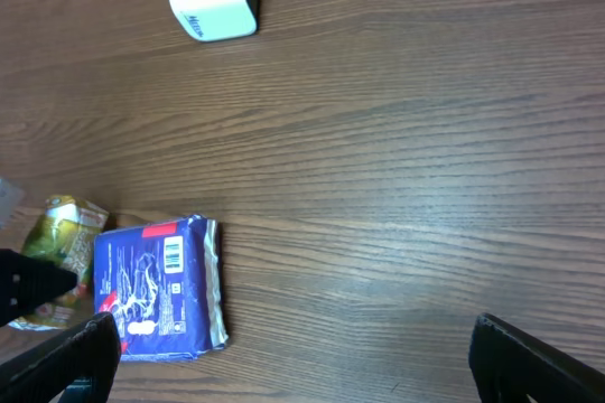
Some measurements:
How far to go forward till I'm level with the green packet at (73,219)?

10 inches

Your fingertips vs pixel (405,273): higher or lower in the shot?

lower

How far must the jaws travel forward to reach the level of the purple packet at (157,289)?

8 inches

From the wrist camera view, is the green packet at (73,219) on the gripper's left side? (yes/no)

yes

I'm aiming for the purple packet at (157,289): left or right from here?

left

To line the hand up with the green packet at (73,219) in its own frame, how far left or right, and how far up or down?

left 9 inches, down 4 inches

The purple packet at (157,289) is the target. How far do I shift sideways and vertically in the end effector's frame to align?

left 5 inches, down 6 inches

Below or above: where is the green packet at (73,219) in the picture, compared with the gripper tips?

above

